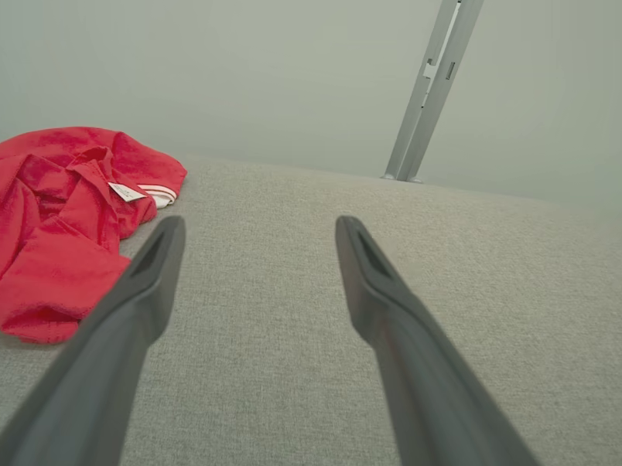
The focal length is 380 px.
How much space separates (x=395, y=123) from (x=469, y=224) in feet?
1.418

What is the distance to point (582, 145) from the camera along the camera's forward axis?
898 mm

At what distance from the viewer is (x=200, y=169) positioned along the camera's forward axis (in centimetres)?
46.2

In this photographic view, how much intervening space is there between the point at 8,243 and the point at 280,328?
202mm

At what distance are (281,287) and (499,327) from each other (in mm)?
177

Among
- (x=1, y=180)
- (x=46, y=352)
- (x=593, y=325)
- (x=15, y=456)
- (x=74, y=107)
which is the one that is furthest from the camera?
(x=74, y=107)

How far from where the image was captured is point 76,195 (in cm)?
28.7

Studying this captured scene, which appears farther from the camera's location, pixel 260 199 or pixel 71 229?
pixel 260 199

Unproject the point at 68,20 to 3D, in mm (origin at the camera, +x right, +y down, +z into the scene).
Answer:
(-455, -404, 618)

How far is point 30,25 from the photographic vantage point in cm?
60.9

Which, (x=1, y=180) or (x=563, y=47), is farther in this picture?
(x=563, y=47)

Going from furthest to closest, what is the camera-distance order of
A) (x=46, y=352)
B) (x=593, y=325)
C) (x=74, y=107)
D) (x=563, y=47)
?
(x=563, y=47), (x=74, y=107), (x=593, y=325), (x=46, y=352)

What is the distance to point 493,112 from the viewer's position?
33.42 inches

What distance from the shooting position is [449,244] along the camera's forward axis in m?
0.420

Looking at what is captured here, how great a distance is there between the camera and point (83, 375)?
57 millimetres

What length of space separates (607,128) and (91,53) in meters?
1.086

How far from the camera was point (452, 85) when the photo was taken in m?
0.812

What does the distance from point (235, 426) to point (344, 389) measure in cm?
7.5

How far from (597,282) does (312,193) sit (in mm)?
301

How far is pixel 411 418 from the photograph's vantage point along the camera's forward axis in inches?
2.63

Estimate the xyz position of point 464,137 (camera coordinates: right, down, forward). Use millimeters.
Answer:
(333, -213, 878)

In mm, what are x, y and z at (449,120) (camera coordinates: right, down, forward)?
(295, -244, 854)
